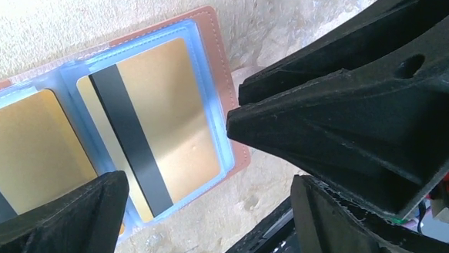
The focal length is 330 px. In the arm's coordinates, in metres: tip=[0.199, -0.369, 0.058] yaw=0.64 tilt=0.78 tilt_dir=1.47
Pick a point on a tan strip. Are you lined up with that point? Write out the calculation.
Tan strip: at (22, 143)
Going straight down, the gripper lands at: (167, 151)
Error right in the image ≈ -0.066 m
Error up in the image ≈ 0.017 m
Image right, in the arm's axes = (cos(yaw), sin(yaw)) = (cos(0.64), sin(0.64)) = (0.802, 0.597)
Image up, in the arm's axes = (-sin(yaw), cos(yaw)) = (-0.597, 0.802)
Move = error right × image right + error up × image up = -0.066 × (0.802, 0.597) + 0.017 × (-0.597, 0.802) = (-0.063, -0.026) m
Goal = tip + move = (0.199, -0.369) + (-0.063, -0.026) = (0.136, -0.395) m
Length of the move = √((-0.063)² + (-0.026)²) = 0.068 m
Lined up (within 0.02 m)? 0.068 ≥ 0.02, so no
